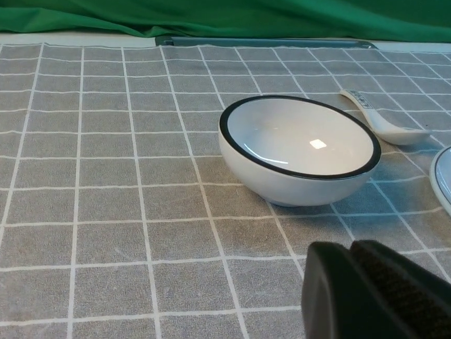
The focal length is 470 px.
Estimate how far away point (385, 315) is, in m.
0.086
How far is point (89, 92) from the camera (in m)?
0.485
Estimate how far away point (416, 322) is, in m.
0.084
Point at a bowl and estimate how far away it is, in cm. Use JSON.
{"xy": [302, 152], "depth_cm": 37.2}
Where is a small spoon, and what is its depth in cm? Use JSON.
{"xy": [399, 136], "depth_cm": 42.4}
